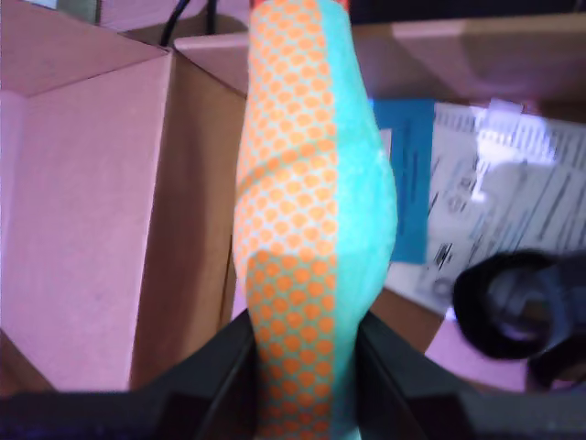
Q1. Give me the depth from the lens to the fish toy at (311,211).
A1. 0.097 metres

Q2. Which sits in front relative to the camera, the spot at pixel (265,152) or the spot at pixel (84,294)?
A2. The spot at pixel (265,152)

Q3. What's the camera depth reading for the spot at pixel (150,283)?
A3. 0.189 metres

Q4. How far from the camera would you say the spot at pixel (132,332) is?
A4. 0.186 metres

